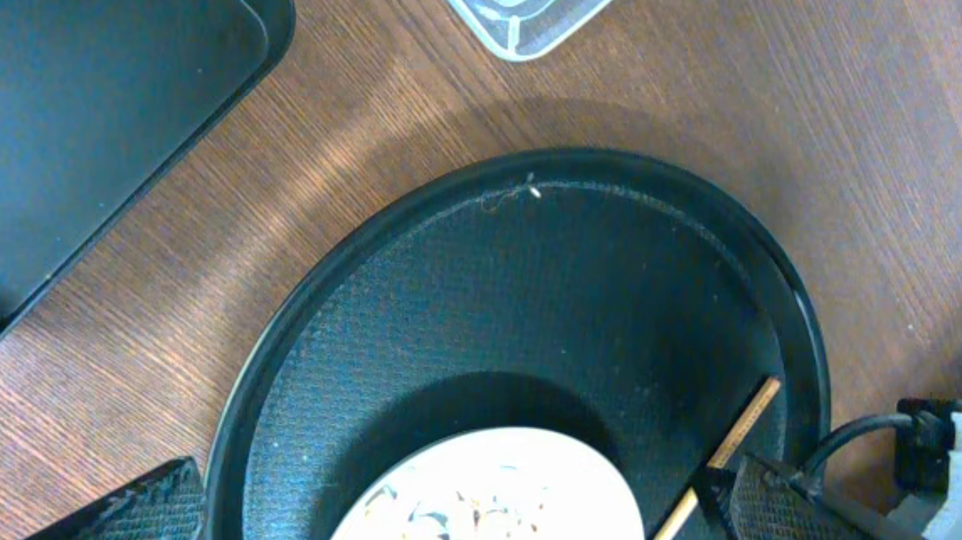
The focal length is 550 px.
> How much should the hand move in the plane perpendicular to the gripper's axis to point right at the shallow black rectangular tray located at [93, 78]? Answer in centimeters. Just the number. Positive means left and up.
[14.6, 5.4]
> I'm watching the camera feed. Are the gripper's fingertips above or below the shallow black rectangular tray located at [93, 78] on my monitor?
below
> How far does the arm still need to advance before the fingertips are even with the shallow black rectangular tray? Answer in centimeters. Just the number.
15.2
